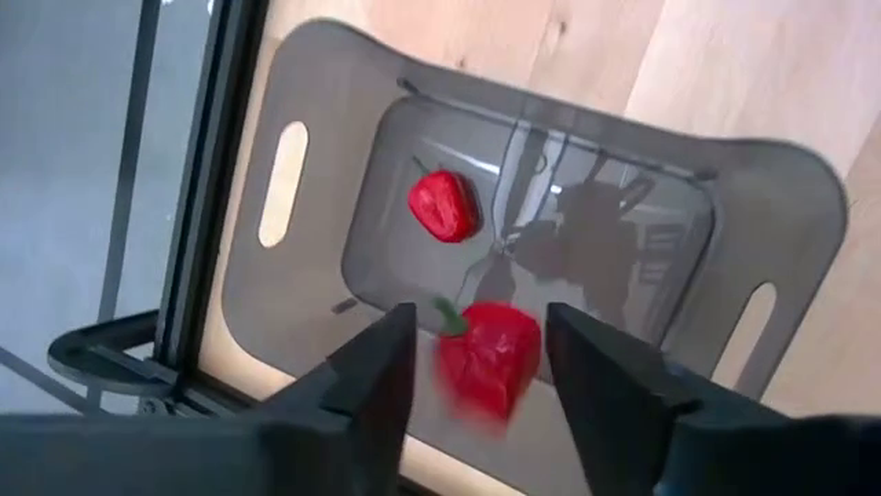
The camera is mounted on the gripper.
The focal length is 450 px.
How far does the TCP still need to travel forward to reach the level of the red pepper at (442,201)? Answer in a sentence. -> The approach-axis offset between the TCP and the red pepper at (442,201) is 11.0 centimeters.
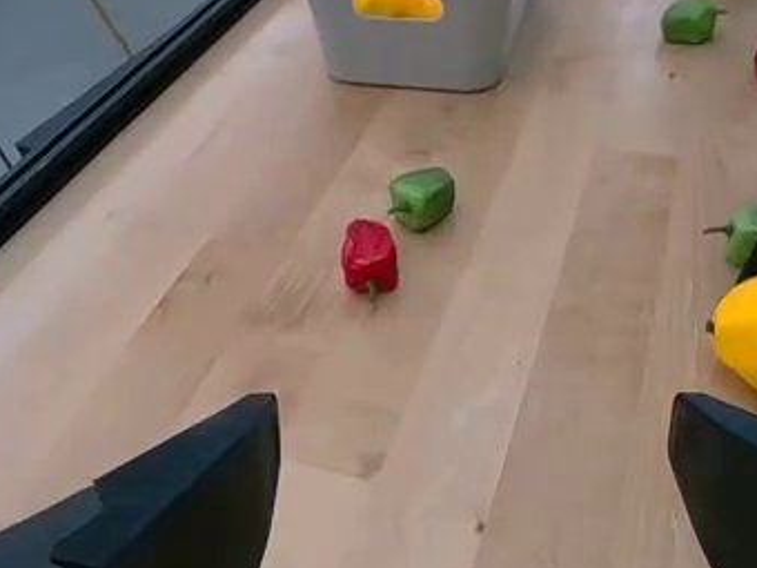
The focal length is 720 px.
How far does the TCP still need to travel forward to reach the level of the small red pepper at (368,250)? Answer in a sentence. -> The approach-axis offset between the TCP and the small red pepper at (368,250) is 24.4 centimeters.
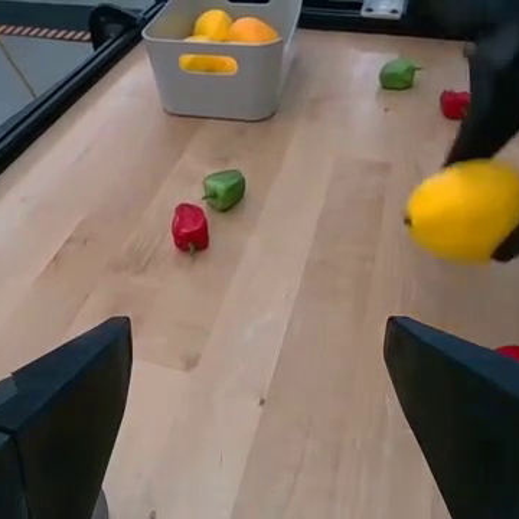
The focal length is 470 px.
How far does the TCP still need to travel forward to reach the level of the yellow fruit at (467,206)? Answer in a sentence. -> The approach-axis offset between the TCP and the yellow fruit at (467,206) is 13.3 centimeters.
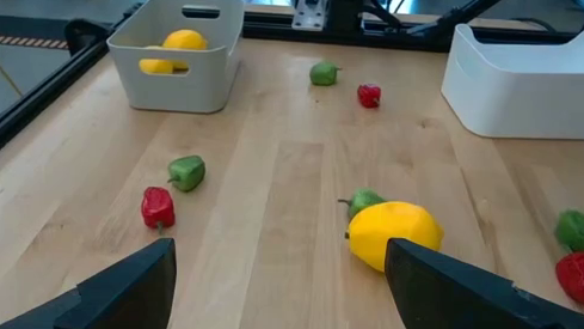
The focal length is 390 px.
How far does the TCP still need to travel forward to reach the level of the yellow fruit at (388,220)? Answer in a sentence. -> The approach-axis offset between the TCP and the yellow fruit at (388,220) is 16.5 centimeters.
